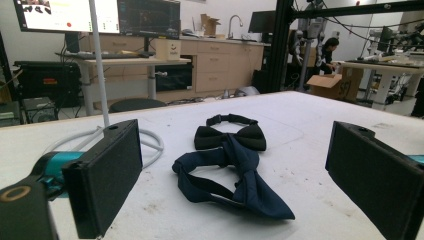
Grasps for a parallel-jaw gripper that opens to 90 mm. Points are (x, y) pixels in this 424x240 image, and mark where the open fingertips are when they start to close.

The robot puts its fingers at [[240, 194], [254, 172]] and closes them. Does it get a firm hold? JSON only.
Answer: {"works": false, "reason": "too_narrow"}

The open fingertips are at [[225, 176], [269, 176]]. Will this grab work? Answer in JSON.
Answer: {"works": true}

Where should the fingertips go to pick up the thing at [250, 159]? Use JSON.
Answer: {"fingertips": [[219, 175], [274, 184]]}

